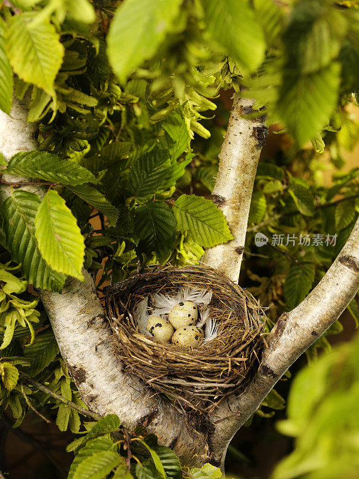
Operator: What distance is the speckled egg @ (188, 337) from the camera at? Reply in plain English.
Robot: The speckled egg @ (188, 337) lies at roughly 0.440 meters from the camera.
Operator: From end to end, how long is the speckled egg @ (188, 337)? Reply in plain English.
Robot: The span of the speckled egg @ (188, 337) along its longest direction is 0.031 meters.
